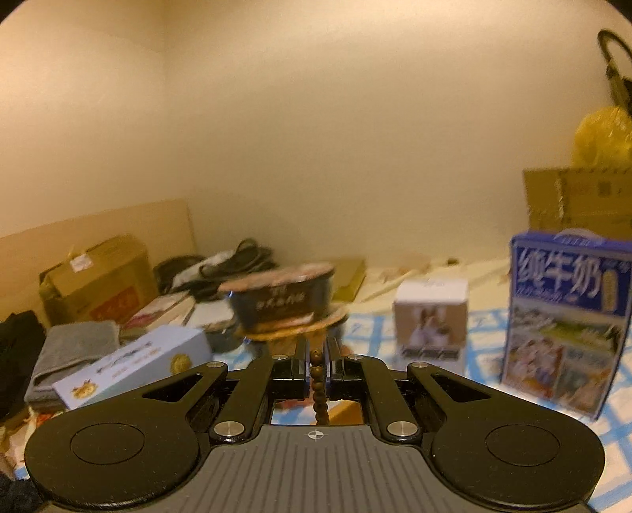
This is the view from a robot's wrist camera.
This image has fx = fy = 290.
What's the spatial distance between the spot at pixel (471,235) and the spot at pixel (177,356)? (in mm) Roughly 1196 mm in a straight line.
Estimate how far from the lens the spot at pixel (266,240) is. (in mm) The depth is 1442 mm.
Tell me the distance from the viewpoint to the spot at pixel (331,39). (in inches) It's roughly 41.9 in from the lens.
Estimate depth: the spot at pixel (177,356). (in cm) That's 42.4 cm.
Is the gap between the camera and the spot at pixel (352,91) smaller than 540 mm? No
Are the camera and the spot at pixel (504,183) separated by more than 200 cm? No
